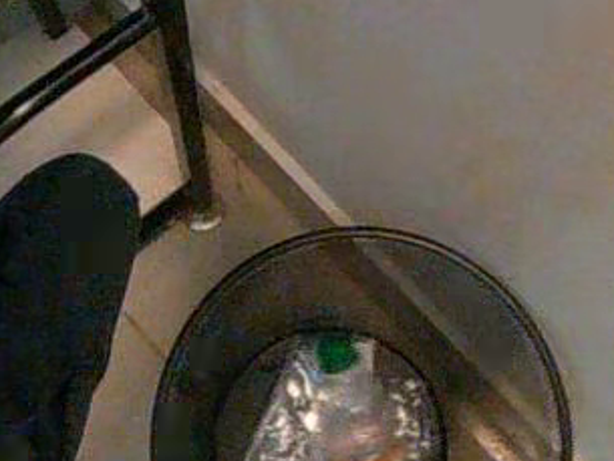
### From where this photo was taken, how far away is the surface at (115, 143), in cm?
Roughly 78.0 cm

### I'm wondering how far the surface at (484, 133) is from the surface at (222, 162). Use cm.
Roughly 42.9 cm

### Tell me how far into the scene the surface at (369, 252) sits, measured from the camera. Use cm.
Roughly 63.7 cm

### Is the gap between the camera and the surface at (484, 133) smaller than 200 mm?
No

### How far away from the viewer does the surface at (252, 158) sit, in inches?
Roughly 30.5 in

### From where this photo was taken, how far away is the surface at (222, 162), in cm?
Roughly 81.2 cm

